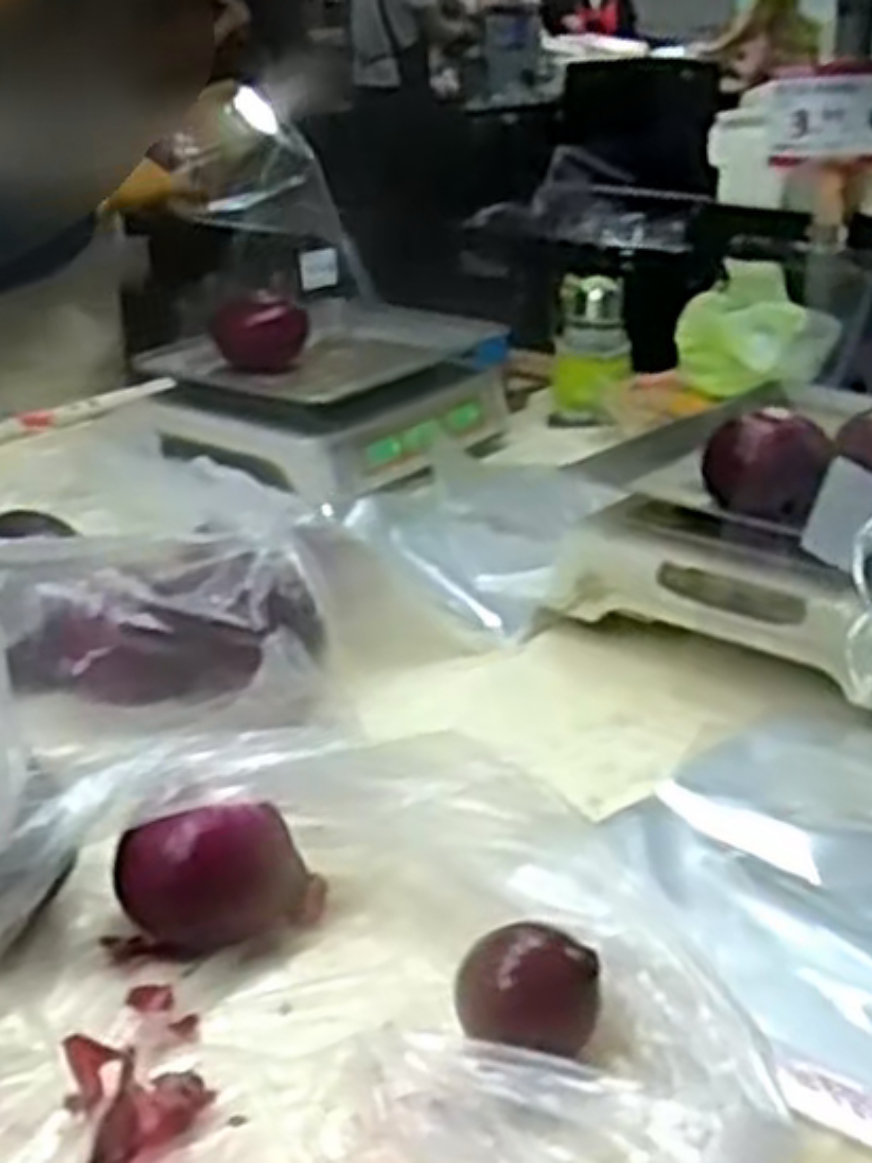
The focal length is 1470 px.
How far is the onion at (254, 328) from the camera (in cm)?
139.3
